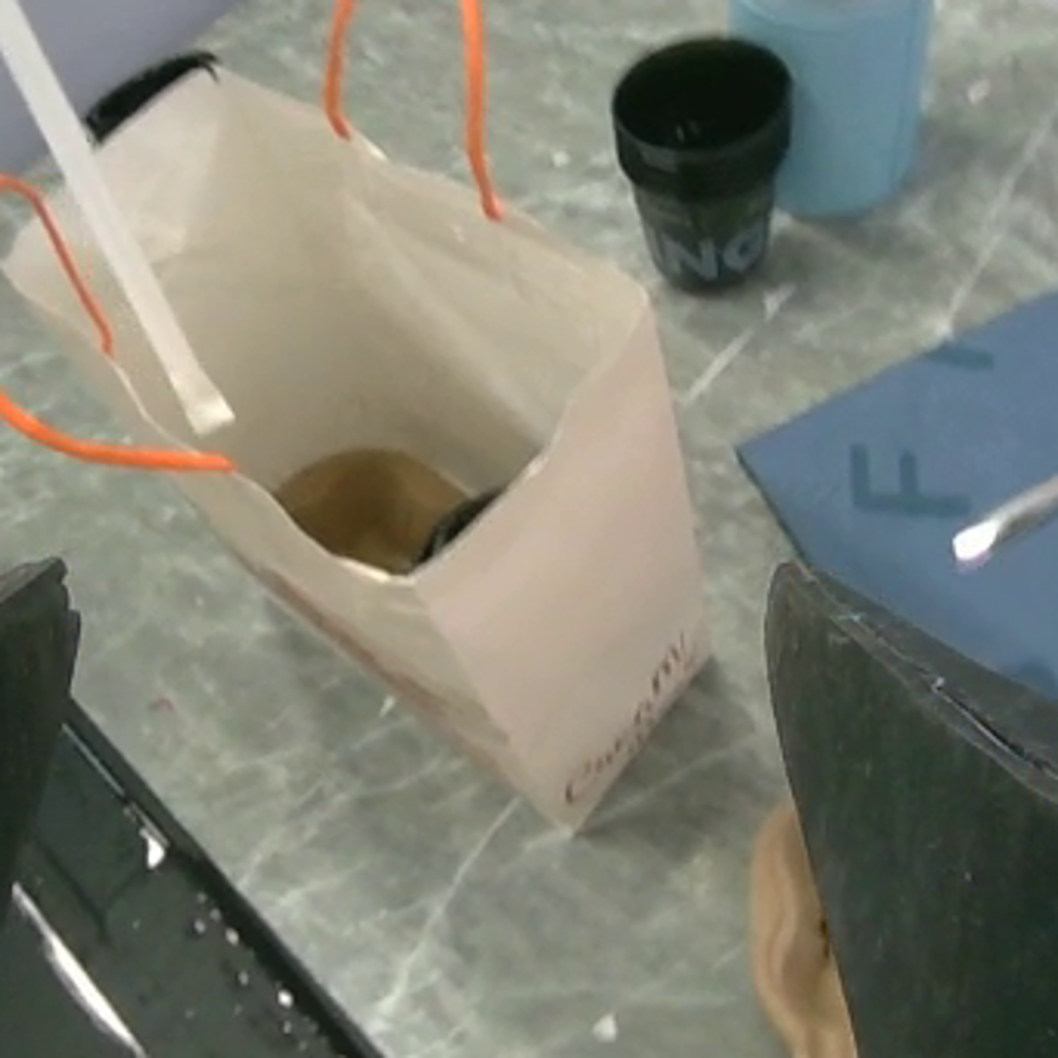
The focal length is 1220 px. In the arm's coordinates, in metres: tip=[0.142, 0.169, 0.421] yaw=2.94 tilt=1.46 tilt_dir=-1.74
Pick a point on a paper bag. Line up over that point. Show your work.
Paper bag: pixel (375, 310)
Where the gripper would land: (680, 1045)
Offset right in the image ≈ -0.094 m
Offset up in the image ≈ 0.273 m
Image right, in the arm's axes = (cos(yaw), sin(yaw)) = (cos(2.94), sin(2.94)) = (-0.980, 0.200)
Image up, in the arm's axes = (-sin(yaw), cos(yaw)) = (-0.200, -0.980)
Move = offset right * image right + offset up * image up = -0.094 * (-0.980, 0.200) + 0.273 * (-0.200, -0.980) = (0.038, -0.286) m
Target = tip + move = (0.142, 0.169) + (0.038, -0.286) = (0.180, -0.117) m
Distance to move = sqrt(0.038^2 + (-0.286)^2) = 0.289 m
Already lined up (within 0.02 m)? 0.289 >= 0.02, so no
